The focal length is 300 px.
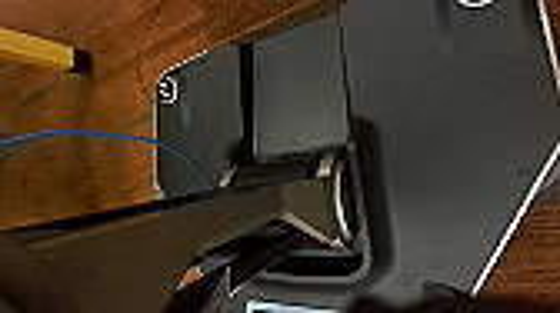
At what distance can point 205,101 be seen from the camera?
0.582m

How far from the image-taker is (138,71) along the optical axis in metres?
1.014

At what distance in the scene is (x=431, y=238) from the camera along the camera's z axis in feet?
1.221

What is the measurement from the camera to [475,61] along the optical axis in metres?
0.368

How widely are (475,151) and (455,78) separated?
0.312 feet

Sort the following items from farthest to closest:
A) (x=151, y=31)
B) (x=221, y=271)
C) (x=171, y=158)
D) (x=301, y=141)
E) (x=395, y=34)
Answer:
(x=151, y=31) → (x=171, y=158) → (x=301, y=141) → (x=395, y=34) → (x=221, y=271)

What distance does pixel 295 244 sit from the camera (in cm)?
30.5

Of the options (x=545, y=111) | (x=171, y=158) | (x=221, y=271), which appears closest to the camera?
(x=221, y=271)

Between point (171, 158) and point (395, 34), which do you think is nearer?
point (395, 34)

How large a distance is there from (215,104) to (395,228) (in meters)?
0.377

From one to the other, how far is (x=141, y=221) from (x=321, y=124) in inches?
14.63

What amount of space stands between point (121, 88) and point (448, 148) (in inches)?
41.07

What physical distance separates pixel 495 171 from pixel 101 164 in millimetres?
1192

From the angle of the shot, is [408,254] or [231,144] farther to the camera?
[231,144]

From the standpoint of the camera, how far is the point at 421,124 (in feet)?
1.278

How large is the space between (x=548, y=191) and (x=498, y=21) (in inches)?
8.08

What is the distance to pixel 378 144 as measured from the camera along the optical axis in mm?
406

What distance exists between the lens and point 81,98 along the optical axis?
1.235m

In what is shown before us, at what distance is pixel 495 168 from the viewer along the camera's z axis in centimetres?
35.1

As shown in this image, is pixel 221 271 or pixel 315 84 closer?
pixel 221 271

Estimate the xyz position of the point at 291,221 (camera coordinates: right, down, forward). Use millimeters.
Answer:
(12, 63, 289)

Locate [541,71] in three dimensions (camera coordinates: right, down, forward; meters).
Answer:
(0.292, -0.095, 0.334)

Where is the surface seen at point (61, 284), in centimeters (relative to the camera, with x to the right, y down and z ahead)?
(-8.1, 4.8, 11.2)
